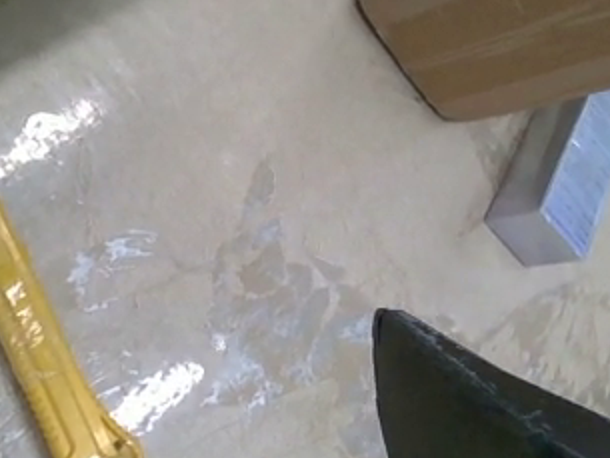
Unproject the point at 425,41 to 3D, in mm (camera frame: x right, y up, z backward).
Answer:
(61, 98, -416)

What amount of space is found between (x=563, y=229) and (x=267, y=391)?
198 mm

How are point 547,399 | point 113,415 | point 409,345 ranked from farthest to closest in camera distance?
point 113,415 → point 409,345 → point 547,399

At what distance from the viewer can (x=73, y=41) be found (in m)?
0.33

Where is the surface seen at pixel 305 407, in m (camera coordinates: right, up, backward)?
(-0.001, -0.083, -0.374)

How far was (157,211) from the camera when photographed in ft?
1.12

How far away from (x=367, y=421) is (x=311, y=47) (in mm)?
192

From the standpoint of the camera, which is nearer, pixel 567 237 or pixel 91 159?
pixel 91 159

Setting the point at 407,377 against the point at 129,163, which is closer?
the point at 407,377

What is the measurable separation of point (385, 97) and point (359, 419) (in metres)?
0.17

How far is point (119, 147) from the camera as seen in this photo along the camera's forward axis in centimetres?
33.3

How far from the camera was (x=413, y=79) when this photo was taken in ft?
1.46

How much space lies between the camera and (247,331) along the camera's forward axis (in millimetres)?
360

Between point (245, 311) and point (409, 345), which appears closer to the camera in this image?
point (409, 345)

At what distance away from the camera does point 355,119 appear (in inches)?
16.63

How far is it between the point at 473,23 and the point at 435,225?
113 millimetres

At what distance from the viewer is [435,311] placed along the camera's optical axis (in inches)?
17.21

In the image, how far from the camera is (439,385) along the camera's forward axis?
0.379 ft

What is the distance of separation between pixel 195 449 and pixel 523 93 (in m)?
0.24

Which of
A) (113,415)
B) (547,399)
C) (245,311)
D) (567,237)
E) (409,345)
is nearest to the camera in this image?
(547,399)

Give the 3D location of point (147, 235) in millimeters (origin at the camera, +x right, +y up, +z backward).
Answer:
(-69, -3, -335)

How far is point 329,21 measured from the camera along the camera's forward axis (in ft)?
1.38

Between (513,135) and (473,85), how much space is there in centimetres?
8.8
